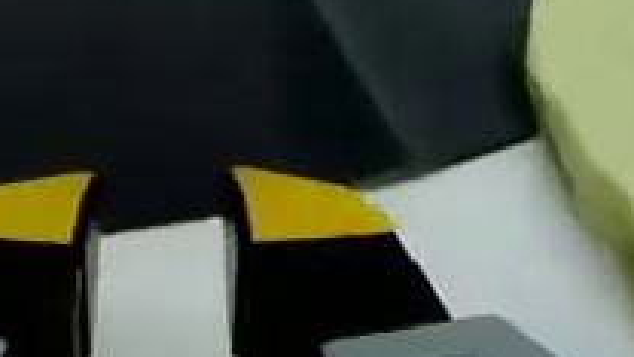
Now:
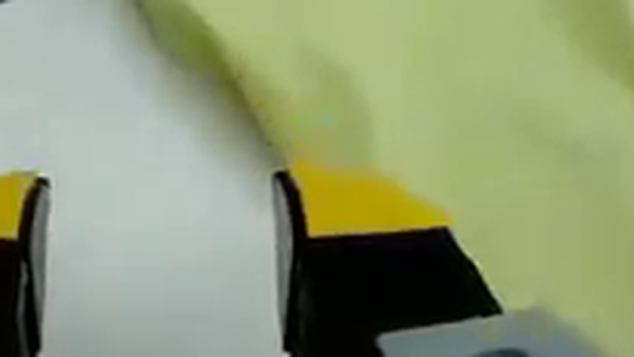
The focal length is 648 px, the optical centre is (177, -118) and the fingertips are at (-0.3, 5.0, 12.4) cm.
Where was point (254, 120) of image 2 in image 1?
out of view
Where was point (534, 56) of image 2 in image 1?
out of view
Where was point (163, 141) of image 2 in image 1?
[546, 287]
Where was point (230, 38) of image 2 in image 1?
out of view
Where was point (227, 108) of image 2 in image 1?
[613, 267]
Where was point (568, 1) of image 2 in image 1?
out of view
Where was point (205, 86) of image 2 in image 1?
[600, 248]
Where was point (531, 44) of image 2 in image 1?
out of view
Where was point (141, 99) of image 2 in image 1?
[539, 251]
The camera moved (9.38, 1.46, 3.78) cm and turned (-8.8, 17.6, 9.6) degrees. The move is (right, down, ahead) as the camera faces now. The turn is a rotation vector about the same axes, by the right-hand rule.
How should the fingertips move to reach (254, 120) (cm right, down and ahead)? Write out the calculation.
Match in image 1: out of view, so can't triangulate
Depth: about 16.8 cm
Right of the camera: about 2.1 cm
Down from the camera: about 6.5 cm
From the fingertips = (right, down, depth) - fingertips = (2.1, 6.5, 16.8) - (-0.3, 5.0, 12.4) = (2.4, 1.5, 4.4) cm
Between the fingers? no
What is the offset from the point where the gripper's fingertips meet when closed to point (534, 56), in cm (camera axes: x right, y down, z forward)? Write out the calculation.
Match in image 1: out of view, so can't triangulate
Depth: about 19.9 cm
Right of the camera: about 12.7 cm
Down from the camera: about 6.2 cm
From the fingertips = (right, down, depth) - fingertips = (12.7, 6.2, 19.9) - (-0.3, 5.0, 12.4) = (13.0, 1.2, 7.5) cm
Between the fingers? no
